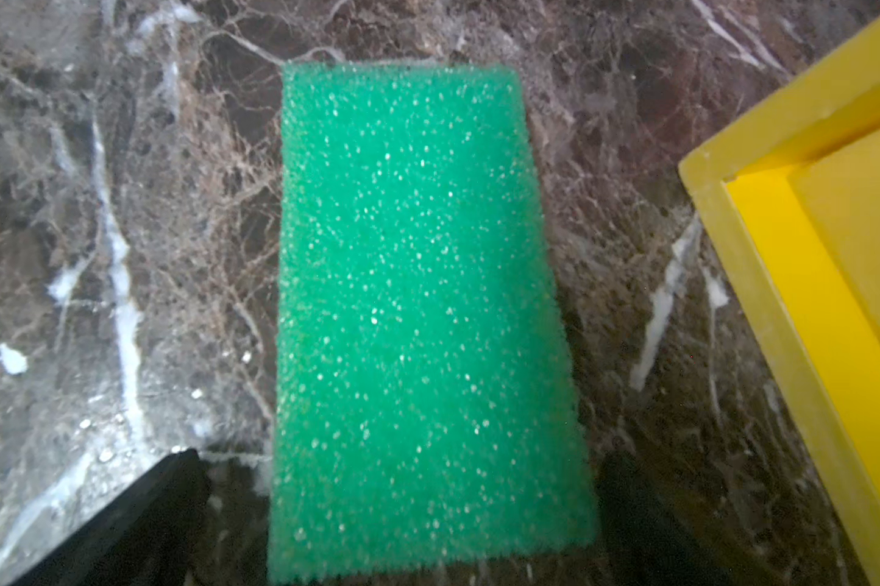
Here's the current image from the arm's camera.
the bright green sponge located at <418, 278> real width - 81 mm.
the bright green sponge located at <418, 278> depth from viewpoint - 116 mm.
